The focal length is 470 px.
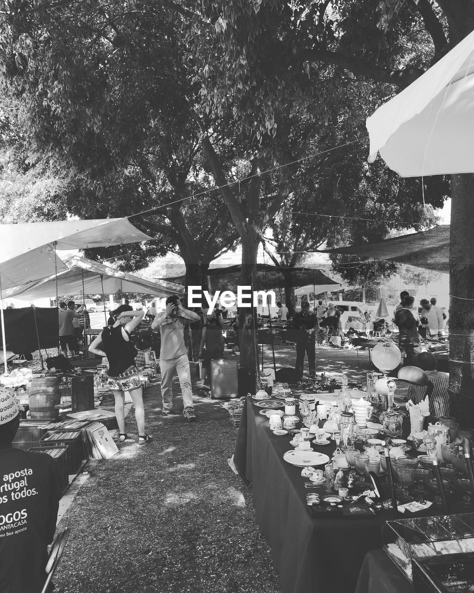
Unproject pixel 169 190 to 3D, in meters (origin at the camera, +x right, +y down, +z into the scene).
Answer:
(-1.95, -3.06, 13.45)

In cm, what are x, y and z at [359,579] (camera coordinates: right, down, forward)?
(47, 109, 180)

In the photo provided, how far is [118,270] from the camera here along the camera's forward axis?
1224 centimetres

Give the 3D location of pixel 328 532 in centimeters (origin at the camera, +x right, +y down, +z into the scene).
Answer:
(40, 103, 204)

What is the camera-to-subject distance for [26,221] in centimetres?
1280

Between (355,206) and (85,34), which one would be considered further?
(355,206)

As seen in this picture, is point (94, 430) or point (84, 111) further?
point (84, 111)

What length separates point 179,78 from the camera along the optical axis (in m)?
8.38

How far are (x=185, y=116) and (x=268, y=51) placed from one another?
3817 mm

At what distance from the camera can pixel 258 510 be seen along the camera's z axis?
362cm

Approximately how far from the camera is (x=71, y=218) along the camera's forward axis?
45.9 feet

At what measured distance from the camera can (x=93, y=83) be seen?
7484mm

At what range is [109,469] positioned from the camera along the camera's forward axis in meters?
5.14

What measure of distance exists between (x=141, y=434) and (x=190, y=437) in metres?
0.67

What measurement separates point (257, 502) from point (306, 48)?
16.1 feet

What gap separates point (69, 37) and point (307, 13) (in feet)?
12.8

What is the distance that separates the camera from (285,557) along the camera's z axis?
2.38m

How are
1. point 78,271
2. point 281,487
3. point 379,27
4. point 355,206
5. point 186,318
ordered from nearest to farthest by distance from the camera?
point 281,487
point 379,27
point 186,318
point 78,271
point 355,206

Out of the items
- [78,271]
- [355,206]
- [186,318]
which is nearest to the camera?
[186,318]

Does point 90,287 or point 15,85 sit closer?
point 15,85

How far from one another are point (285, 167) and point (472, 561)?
844cm

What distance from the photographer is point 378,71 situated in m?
5.48

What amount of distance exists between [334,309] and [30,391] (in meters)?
15.2
